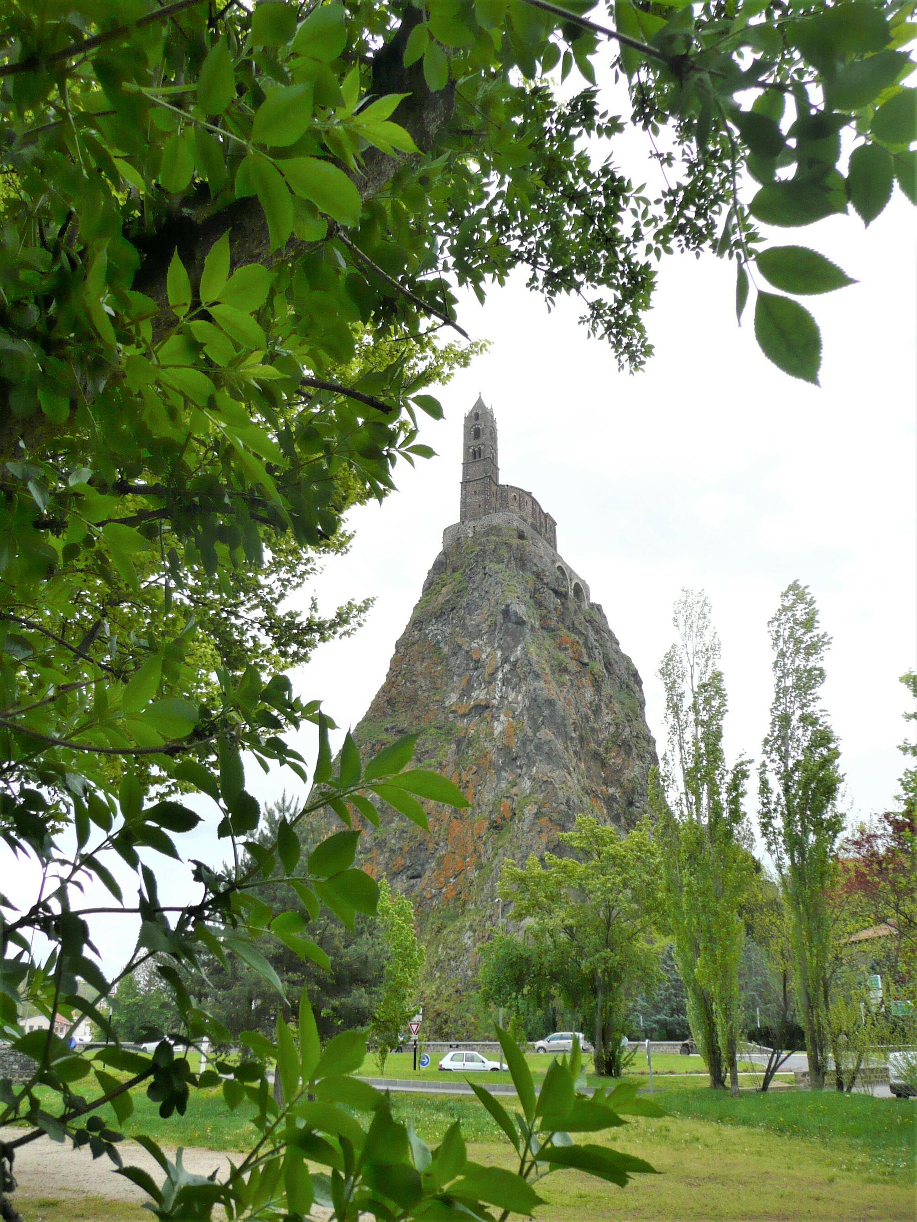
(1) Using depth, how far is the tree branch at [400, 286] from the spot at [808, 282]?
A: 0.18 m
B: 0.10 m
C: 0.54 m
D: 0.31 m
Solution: C
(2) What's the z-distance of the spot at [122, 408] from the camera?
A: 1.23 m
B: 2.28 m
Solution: A
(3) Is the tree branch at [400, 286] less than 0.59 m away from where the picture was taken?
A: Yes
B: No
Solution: B
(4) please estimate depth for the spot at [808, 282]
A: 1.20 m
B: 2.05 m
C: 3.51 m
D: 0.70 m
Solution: A
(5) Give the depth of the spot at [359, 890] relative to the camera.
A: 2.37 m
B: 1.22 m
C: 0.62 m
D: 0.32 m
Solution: B
